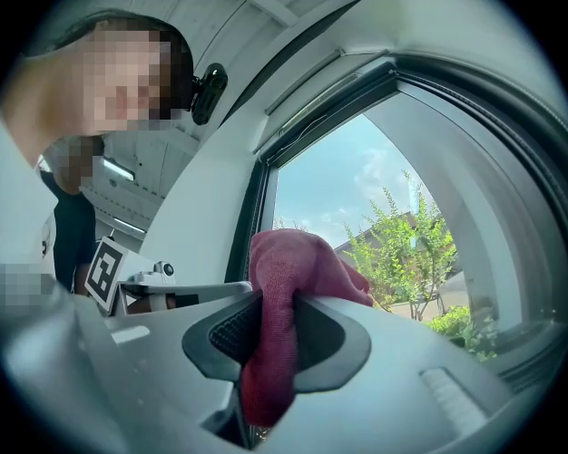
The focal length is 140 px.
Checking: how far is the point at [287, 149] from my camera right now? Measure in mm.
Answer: The camera is 545 mm from the point at [287, 149].
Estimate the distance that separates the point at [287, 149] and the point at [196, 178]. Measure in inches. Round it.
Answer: It comes to 15 in.
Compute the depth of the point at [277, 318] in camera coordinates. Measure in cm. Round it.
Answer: Depth: 9 cm.
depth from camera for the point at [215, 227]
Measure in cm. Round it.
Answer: Around 40 cm.
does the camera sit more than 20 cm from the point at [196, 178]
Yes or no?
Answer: Yes
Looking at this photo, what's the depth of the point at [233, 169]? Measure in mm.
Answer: It's about 525 mm away.
